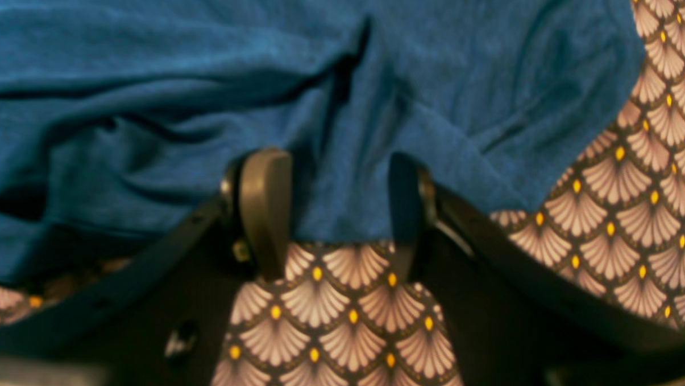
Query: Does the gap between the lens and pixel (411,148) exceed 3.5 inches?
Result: yes
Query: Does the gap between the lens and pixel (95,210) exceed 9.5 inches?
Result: no
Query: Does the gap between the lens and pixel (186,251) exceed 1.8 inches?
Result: yes
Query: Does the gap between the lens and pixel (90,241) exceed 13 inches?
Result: no
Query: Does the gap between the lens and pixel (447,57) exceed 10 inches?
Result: no
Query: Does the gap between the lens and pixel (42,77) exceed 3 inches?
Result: yes
